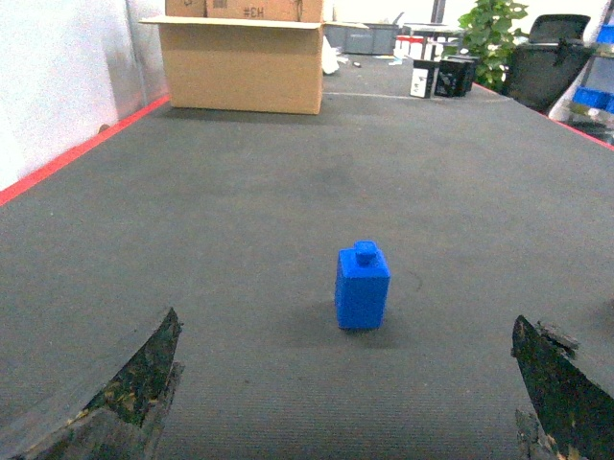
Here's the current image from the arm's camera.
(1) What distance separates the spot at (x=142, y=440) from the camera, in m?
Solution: Somewhere near 0.078m.
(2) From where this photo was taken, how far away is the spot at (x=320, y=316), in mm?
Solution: Somewhere near 416mm.
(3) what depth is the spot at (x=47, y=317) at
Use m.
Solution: It's about 0.402m away.
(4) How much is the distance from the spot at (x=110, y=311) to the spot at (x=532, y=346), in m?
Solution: 0.424m
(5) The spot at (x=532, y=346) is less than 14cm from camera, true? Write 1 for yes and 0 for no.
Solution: 1
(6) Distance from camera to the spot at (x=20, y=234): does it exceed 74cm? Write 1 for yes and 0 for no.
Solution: 0
